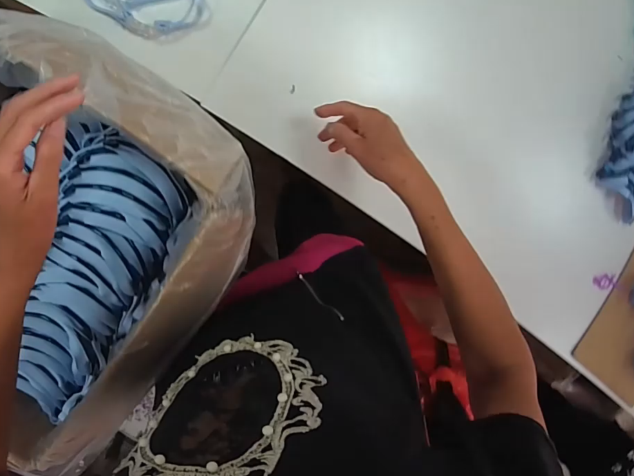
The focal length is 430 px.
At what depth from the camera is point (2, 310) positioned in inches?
10.76

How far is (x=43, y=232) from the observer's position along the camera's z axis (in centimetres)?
27.2

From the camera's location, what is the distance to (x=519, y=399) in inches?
13.64

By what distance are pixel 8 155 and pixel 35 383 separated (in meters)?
0.468

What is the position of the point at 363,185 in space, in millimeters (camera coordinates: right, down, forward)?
(74, -81, 667)

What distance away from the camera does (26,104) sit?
23.8 cm

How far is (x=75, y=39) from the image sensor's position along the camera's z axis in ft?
1.199

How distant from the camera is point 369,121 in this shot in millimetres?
496

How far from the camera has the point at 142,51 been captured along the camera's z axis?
1.896 ft

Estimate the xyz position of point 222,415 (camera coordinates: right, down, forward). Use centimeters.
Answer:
(-7.0, 14.9, 32.8)

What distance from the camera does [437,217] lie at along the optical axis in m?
0.460

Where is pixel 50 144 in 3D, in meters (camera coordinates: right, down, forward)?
(-0.187, -0.064, 0.255)

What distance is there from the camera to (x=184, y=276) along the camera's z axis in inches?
15.70
